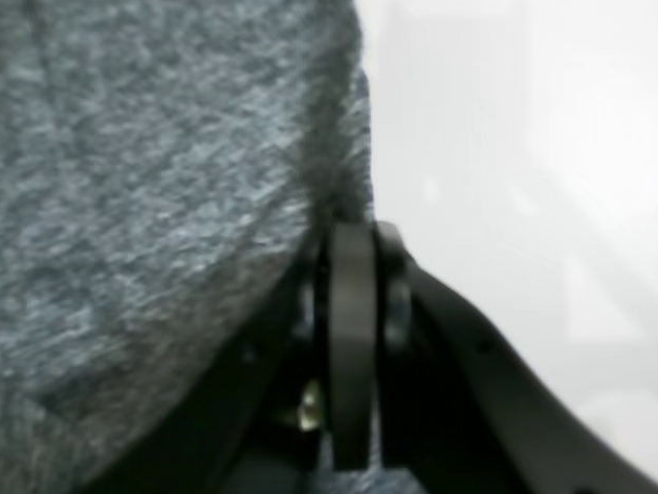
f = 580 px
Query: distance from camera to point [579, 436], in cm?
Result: 6.3 cm
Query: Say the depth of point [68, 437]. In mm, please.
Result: 115 mm
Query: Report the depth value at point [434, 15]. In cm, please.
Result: 14.2 cm
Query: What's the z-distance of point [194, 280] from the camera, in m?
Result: 0.118 m
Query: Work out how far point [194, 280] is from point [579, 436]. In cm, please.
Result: 7.9 cm
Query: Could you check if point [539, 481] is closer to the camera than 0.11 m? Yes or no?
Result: yes
